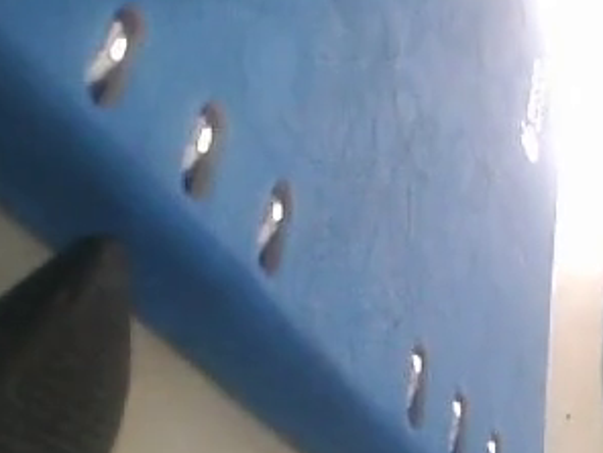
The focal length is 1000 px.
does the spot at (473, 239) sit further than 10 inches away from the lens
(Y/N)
N
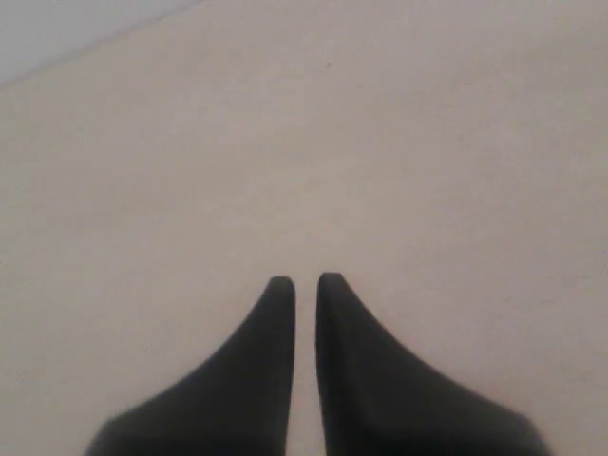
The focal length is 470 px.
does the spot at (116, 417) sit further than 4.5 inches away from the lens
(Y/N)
Y
